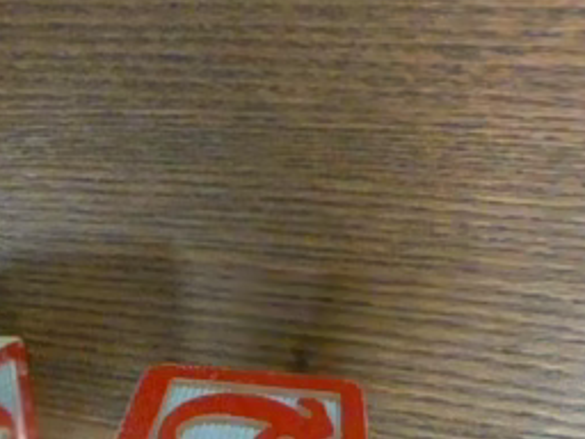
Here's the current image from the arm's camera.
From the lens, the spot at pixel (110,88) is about 0.119 m away.
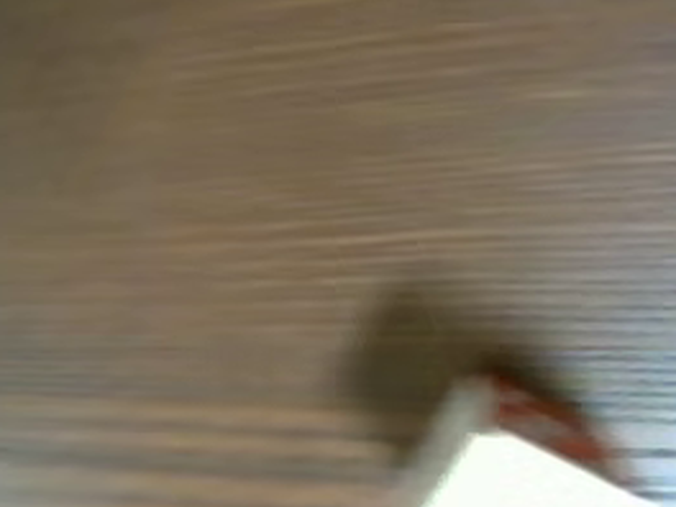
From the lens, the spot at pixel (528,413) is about 0.172 m away.
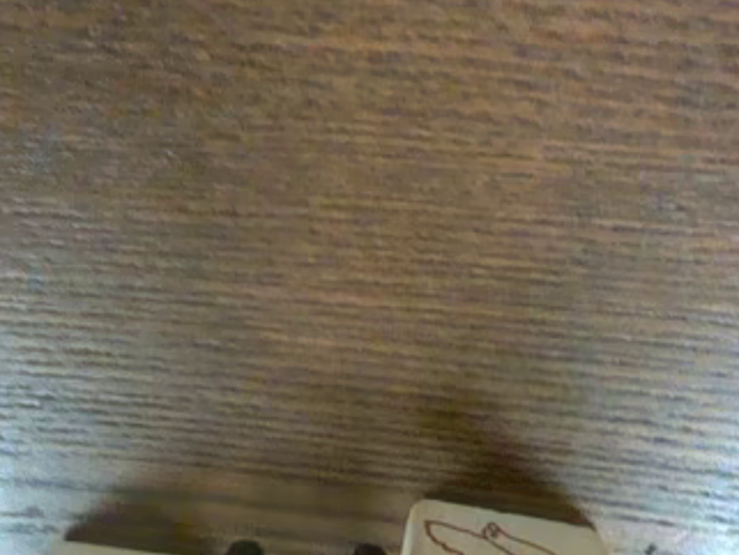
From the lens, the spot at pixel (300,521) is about 0.120 m away.
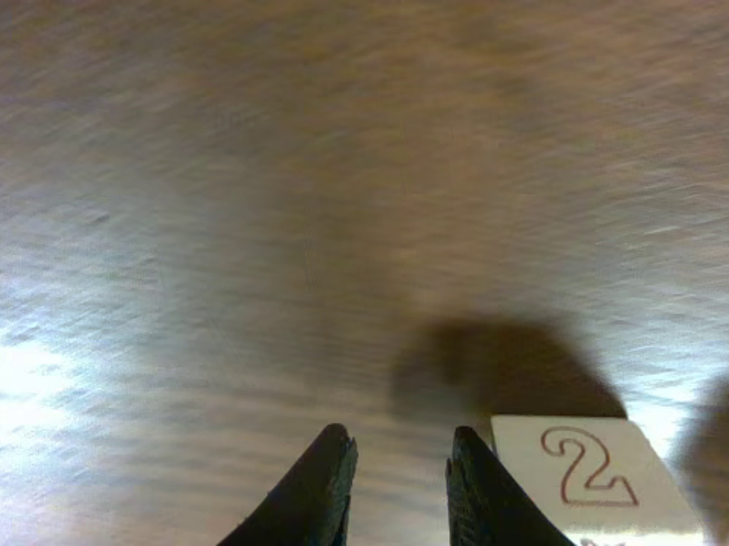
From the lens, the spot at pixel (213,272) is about 0.100 m away.
